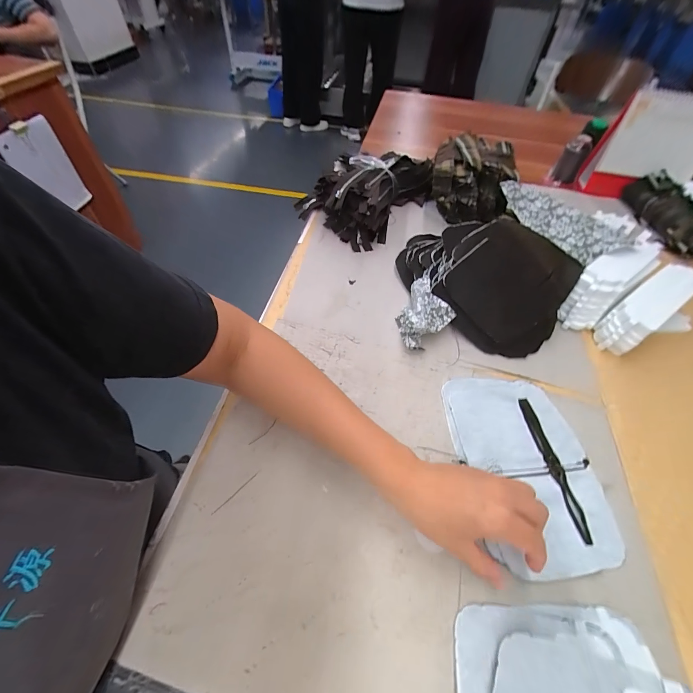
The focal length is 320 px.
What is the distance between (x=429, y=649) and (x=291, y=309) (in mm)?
390

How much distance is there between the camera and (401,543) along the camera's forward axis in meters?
0.300

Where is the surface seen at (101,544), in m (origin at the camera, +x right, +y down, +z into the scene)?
(-0.146, 0.118, 0.191)

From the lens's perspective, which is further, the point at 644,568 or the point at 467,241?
the point at 467,241

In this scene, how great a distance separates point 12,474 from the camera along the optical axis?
0.149 m

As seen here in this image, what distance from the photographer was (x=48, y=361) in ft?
0.569

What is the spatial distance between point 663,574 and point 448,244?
1.442ft

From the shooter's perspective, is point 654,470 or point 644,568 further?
point 654,470

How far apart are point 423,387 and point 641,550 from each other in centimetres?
25.6

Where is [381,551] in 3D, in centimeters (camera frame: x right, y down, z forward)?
(3.2, 18.8, 29.4)

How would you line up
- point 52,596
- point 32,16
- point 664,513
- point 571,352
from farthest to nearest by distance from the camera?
1. point 32,16
2. point 571,352
3. point 664,513
4. point 52,596

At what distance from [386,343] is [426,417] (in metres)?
0.113

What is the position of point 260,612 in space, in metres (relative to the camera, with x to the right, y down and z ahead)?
(-0.072, 0.220, 0.265)

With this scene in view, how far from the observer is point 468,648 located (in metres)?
0.257

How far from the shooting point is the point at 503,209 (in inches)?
22.98

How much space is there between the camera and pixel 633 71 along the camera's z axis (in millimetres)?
1180

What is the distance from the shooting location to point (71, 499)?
0.174 m

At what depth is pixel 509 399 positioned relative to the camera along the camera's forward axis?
0.397 m

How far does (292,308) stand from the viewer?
46.8 centimetres

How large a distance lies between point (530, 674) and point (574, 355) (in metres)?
0.363

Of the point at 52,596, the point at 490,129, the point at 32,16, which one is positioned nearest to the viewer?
the point at 52,596

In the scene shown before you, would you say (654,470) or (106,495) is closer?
(106,495)

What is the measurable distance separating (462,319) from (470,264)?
7.8 centimetres
